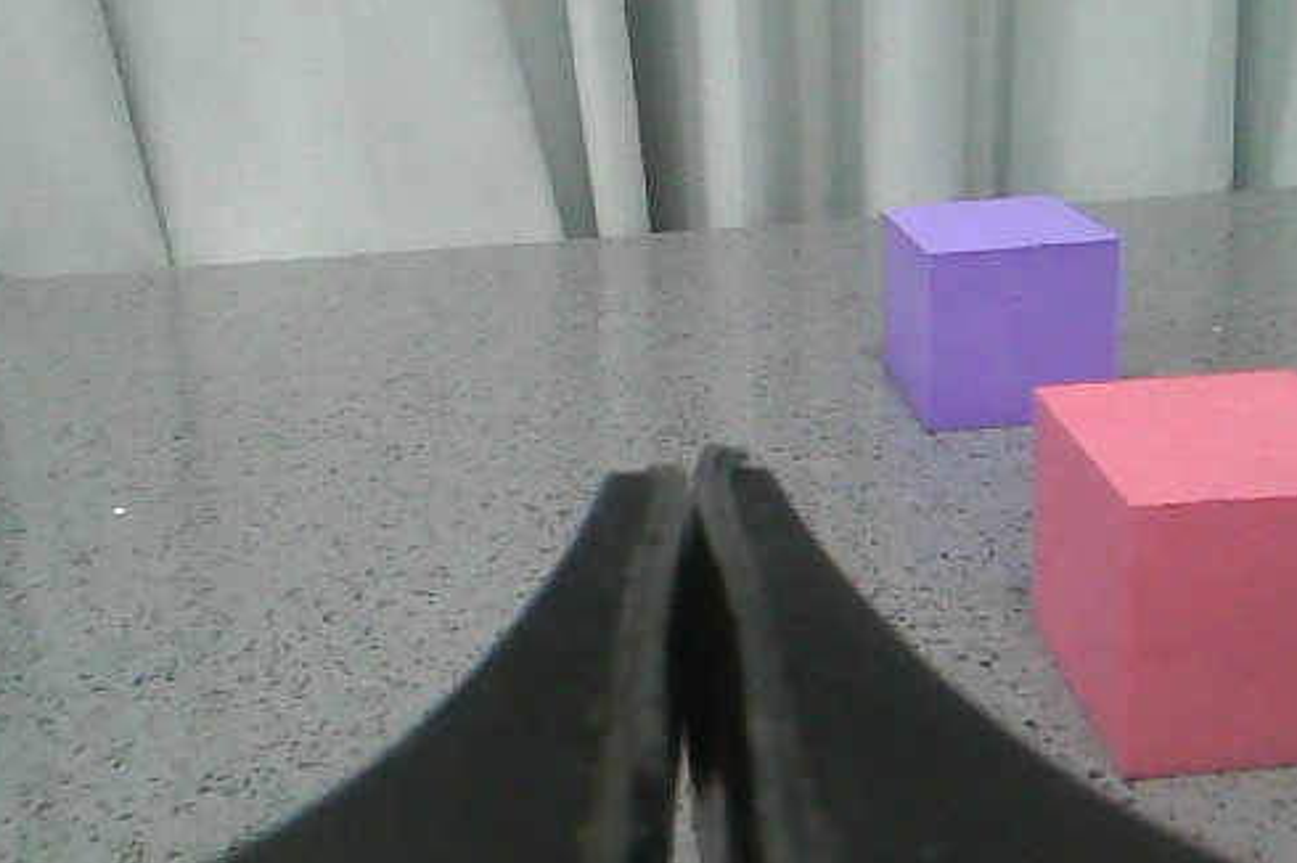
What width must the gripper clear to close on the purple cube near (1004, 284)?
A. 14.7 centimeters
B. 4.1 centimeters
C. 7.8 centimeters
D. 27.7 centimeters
C. 7.8 centimeters
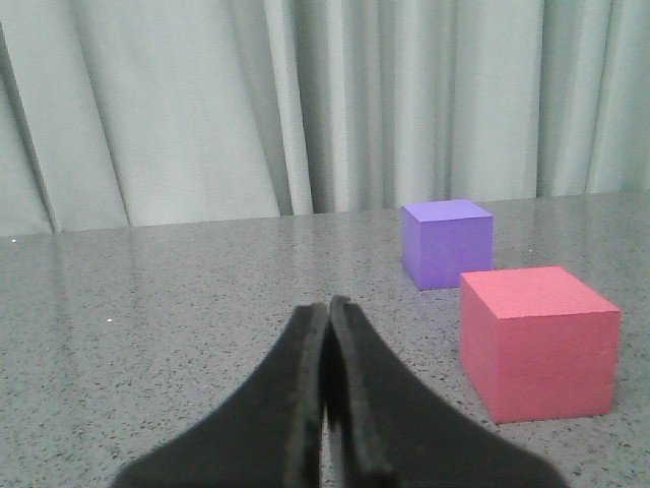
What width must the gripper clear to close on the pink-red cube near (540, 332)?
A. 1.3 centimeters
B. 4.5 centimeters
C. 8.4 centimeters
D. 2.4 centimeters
C. 8.4 centimeters
